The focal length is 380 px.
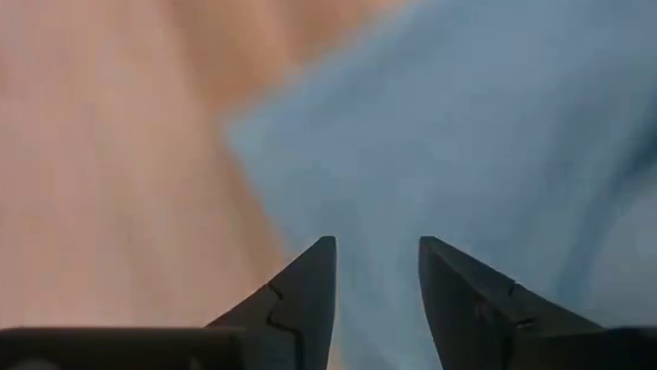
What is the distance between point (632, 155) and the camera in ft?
0.431

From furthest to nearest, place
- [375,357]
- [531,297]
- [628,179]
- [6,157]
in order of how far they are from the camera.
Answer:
[6,157], [375,357], [628,179], [531,297]

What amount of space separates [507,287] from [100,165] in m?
0.170

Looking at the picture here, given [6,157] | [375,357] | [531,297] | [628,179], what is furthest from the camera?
[6,157]

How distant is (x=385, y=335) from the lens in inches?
6.02

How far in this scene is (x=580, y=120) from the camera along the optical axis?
135 mm

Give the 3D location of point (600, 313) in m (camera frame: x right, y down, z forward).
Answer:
(0.100, 0.047, 0.136)

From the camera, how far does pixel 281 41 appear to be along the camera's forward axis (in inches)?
6.00

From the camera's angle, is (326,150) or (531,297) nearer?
(531,297)

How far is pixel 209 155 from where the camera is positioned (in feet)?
0.528

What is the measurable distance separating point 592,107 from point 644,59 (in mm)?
23

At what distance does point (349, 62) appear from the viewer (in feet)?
0.485

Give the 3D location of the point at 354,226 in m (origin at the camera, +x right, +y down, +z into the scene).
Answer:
(0.010, 0.017, 0.152)

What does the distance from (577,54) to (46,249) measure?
0.781ft

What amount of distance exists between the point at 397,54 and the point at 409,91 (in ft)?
0.049

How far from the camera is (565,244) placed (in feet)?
0.450

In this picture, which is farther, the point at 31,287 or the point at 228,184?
the point at 31,287

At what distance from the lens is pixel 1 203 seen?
18.0 cm

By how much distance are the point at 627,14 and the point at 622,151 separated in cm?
4.8

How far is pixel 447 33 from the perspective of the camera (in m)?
0.141

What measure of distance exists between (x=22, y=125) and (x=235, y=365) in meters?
0.195

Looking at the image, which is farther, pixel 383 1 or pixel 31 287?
pixel 31 287

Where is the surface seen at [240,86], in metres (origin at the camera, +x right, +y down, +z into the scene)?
(-0.036, -0.040, 0.157)
